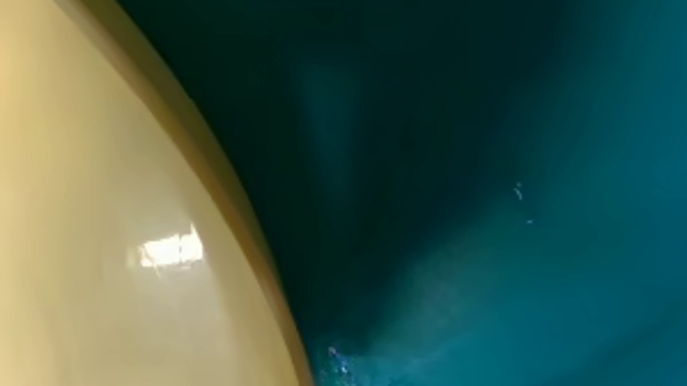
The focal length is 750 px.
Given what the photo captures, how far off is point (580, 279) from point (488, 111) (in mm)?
27

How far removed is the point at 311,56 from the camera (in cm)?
8.3

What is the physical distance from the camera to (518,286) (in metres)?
0.098

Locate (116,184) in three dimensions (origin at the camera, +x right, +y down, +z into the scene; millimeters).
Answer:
(-28, -1, 91)

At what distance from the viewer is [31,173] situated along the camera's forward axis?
91 mm

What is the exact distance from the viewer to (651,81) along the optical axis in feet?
0.269

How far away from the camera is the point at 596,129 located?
86mm

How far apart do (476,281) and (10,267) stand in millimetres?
62

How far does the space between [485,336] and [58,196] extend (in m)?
0.060

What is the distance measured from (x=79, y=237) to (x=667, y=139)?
7.2cm

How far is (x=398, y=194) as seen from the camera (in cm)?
9.2

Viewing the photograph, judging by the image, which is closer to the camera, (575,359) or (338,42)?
(338,42)

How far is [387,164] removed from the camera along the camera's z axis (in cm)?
9.0

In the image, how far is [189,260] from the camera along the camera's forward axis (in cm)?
9.5

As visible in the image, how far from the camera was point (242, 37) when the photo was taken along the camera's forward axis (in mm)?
83

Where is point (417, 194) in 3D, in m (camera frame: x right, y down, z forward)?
(0.009, 0.000, 0.092)

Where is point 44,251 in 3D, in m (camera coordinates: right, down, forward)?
(-0.039, 0.008, 0.097)

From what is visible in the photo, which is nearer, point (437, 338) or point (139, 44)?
point (139, 44)

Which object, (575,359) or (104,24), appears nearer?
(104,24)

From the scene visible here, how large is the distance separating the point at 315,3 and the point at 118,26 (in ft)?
0.074

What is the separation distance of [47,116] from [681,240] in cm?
7.8
